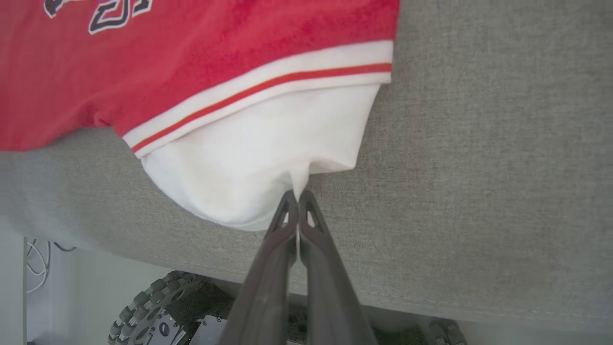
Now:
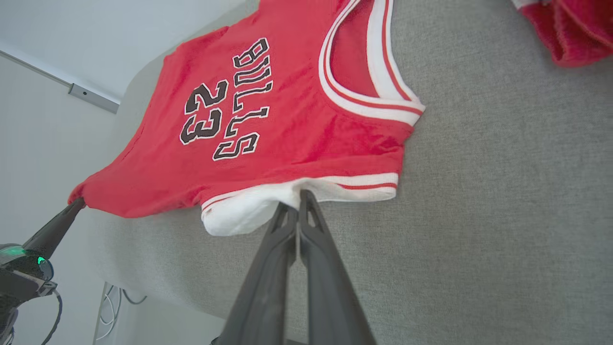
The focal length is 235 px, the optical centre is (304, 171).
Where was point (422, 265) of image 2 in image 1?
[401, 178]
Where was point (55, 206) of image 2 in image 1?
out of view
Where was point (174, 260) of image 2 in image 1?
[64, 195]
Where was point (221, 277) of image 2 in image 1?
[126, 212]
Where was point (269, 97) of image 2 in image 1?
out of view
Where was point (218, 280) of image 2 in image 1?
[123, 217]
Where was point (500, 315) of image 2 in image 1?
[496, 240]
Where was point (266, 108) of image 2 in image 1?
out of view
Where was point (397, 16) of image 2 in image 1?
out of view
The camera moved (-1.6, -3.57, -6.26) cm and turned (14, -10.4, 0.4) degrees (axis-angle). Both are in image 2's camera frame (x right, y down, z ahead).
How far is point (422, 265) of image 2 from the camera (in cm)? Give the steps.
Same point in image 1: (401, 178)
Lens distortion: small
Without the rotation = (401, 178) rotated by (-14, 10.4, -0.4) degrees = (461, 240)
Disparity in x = 461 − 422 = 39 px
Pixels from centre = 461 − 304 = 157 px
Depth = (focal length × move right − pixels from centre × move ahead) ÷ disparity = (235 × (-1.6) − 157 × (-6.26)) ÷ 39 = (-376 − (-982.82)) ÷ 39 = 606.82 ÷ 39 = 15.6 cm
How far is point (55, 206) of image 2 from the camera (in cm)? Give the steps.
Same point in image 1: out of view, so can't triangulate
Depth by eye ≈ 77.1 cm
